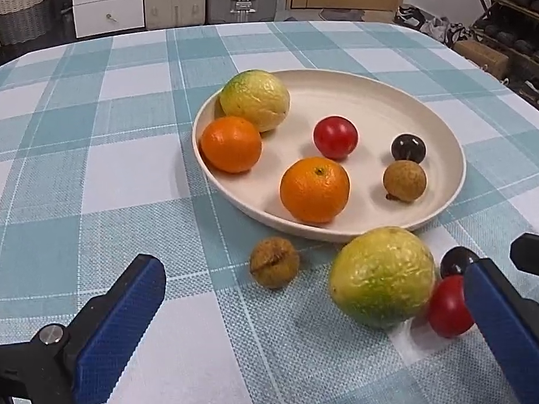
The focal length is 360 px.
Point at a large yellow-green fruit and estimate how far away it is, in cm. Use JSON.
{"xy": [382, 276], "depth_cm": 14.6}
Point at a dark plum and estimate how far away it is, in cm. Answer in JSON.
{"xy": [458, 260], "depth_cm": 19.8}
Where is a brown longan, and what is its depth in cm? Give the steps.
Location: (273, 263)
Opposite edges: (253, 279), (293, 246)
Size in pixels = √((293 - 253)² + (279 - 246)²) = 52 px
Physical size ≈ 2.8 cm
Distance = focal length · physical size / size in pixels = 360 · 2.8 / 52 = 19.4 cm
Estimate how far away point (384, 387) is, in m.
0.150
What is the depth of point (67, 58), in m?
0.405
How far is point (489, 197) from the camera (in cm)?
27.9
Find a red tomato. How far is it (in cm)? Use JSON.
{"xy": [448, 308], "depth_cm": 16.3}
